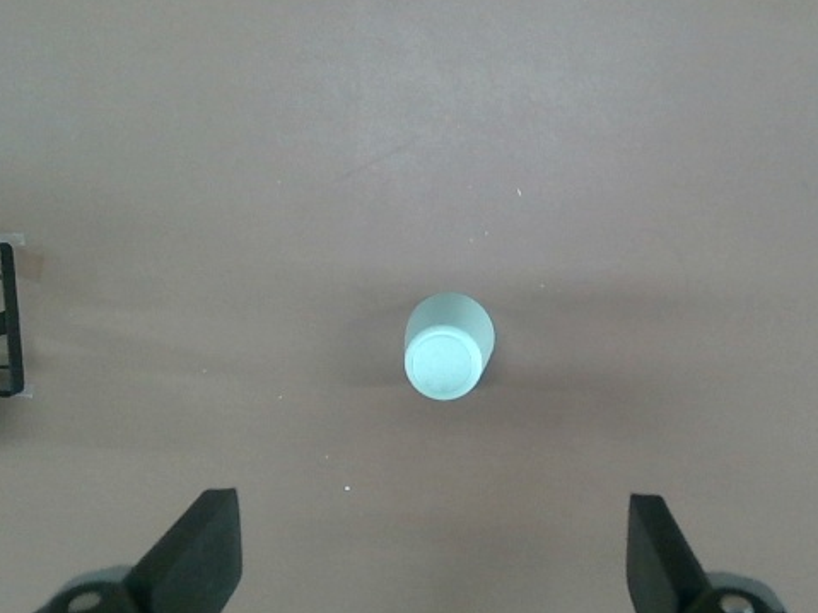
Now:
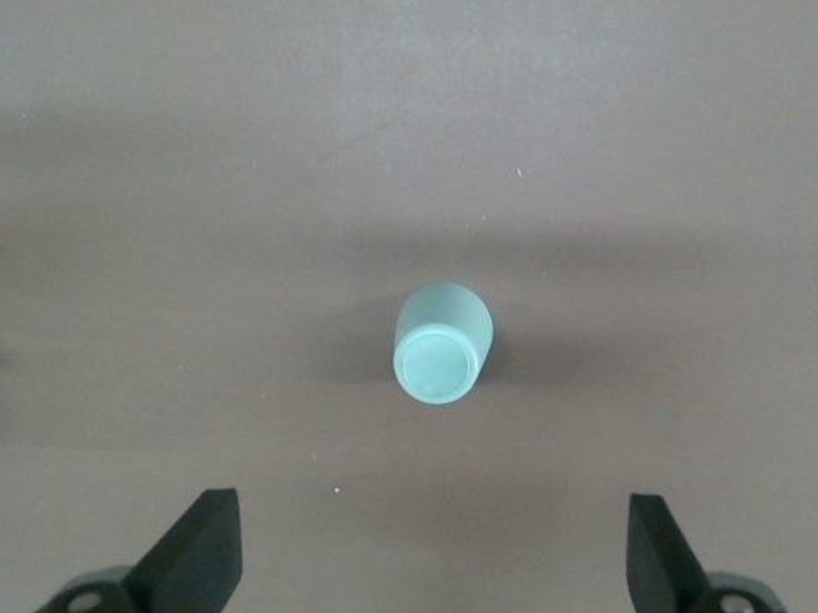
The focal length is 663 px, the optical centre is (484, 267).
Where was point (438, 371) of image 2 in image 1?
[444, 369]
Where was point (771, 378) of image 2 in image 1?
[752, 383]
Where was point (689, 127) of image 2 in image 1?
[672, 152]
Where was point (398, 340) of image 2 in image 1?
[409, 341]
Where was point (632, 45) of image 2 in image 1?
[621, 79]
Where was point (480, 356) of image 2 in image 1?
[484, 357]
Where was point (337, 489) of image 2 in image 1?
[347, 488]
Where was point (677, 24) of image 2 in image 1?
[660, 61]
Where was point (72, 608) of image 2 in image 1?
on the gripper
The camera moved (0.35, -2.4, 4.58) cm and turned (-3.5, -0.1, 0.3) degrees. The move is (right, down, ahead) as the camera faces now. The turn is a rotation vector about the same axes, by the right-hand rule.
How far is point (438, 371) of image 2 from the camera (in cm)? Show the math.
In image 1: (444, 369)
Lens distortion: small
Without the rotation = (444, 369) rotated by (3.5, 0.1, -0.3) degrees = (446, 328)
Shift in y = 328 − 371 = -43 px
Pixels from centre = 328 − 267 = 61 px
Depth = (focal length × move down − pixels from centre × move ahead) / shift = (663 × (-2.4) − 61 × 4.58) / (-43) = (-1591.2 − 279.38) / (-43) = -1870.58 / (-43) = 43.5 cm
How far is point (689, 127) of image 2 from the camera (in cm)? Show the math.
In image 1: (672, 152)
Lens distortion: small
Without the rotation = (672, 152) rotated by (3.5, 0.1, -0.3) degrees = (675, 109)
Shift in y = 109 − 127 = -18 px
Pixels from centre = 109 − 267 = -158 px
Depth = (focal length × move down − pixels from centre × move ahead) / shift = (663 × (-2.4) − (-158) × 4.58) / (-18) = (-1591.2 − (-723.64)) / (-18) = -867.56 / (-18) = 48.2 cm
